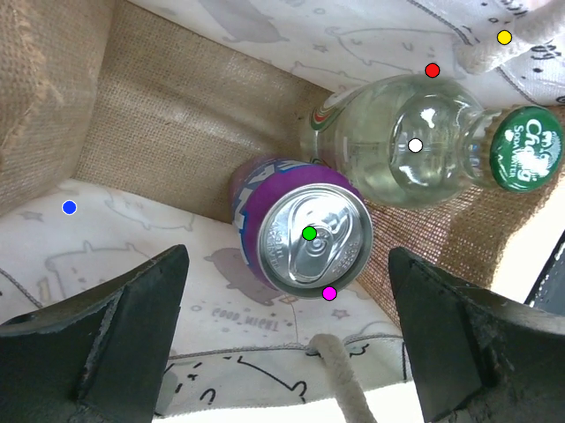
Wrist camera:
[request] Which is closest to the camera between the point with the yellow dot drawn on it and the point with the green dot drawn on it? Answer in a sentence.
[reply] The point with the yellow dot drawn on it is closer.
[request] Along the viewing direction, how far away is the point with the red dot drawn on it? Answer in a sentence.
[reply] It's about 156 millimetres away.
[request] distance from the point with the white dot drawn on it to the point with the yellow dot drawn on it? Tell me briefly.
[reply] roughly 46 millimetres
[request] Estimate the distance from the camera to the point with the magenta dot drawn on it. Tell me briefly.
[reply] Depth: 160 millimetres.
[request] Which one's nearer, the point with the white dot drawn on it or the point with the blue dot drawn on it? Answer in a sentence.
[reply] That's the point with the white dot drawn on it.
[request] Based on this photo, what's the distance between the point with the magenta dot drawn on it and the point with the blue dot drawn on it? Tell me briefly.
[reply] Close to 135 millimetres.
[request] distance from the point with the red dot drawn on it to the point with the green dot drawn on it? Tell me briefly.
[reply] Just about 93 millimetres.
